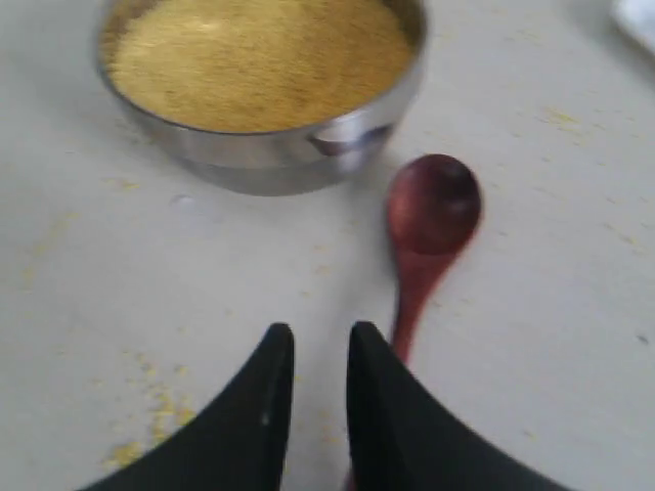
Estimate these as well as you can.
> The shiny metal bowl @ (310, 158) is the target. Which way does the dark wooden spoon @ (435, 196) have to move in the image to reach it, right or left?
left
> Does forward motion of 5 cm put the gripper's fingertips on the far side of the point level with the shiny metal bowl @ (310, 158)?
No
